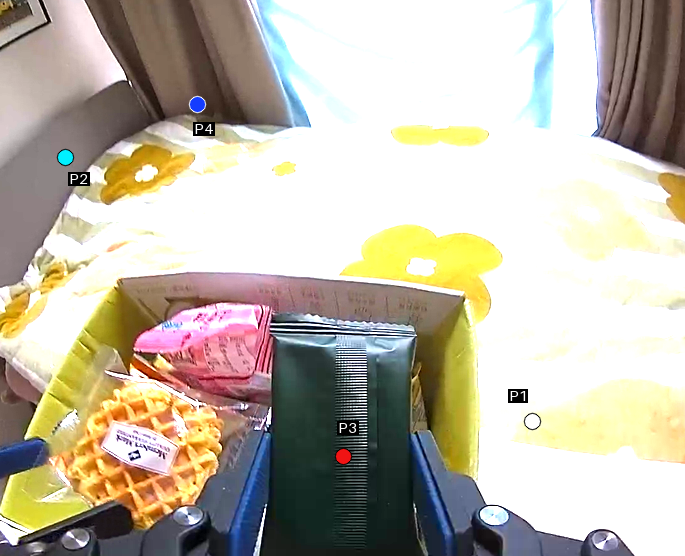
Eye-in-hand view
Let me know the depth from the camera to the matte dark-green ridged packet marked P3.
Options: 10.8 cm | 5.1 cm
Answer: 10.8 cm
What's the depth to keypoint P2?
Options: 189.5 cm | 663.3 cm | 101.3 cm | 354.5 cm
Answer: 101.3 cm
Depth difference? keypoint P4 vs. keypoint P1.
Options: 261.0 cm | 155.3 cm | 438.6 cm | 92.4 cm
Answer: 92.4 cm
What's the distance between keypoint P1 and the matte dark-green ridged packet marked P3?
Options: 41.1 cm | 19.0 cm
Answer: 41.1 cm
